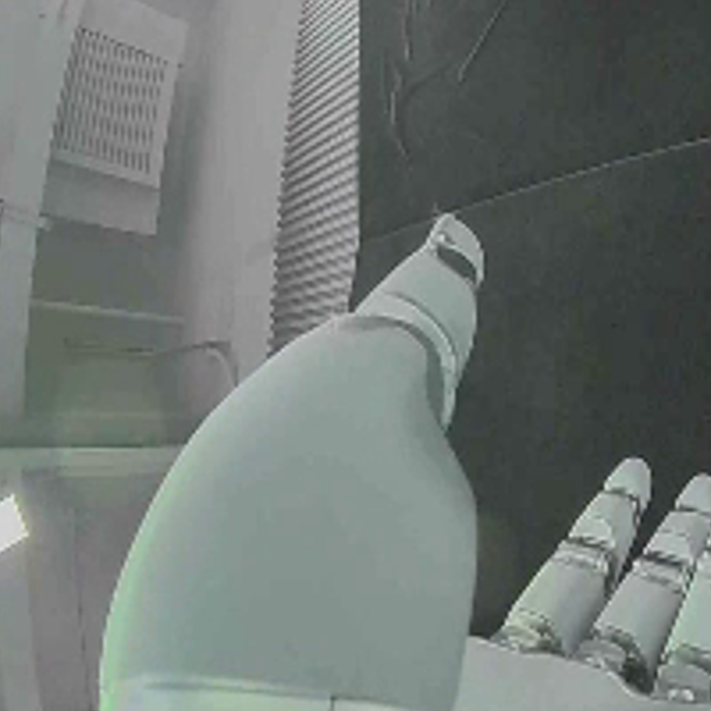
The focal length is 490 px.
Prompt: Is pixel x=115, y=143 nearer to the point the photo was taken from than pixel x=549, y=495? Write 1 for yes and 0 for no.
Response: 0

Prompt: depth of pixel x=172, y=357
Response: 187.4 centimetres

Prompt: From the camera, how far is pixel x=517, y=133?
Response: 79.1 centimetres

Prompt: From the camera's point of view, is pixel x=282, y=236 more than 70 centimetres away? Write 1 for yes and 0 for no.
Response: 1

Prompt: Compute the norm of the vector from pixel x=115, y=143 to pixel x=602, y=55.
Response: 168.8 centimetres

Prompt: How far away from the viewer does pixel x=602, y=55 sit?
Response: 64.7 centimetres

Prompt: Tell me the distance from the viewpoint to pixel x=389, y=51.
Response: 115.8 centimetres

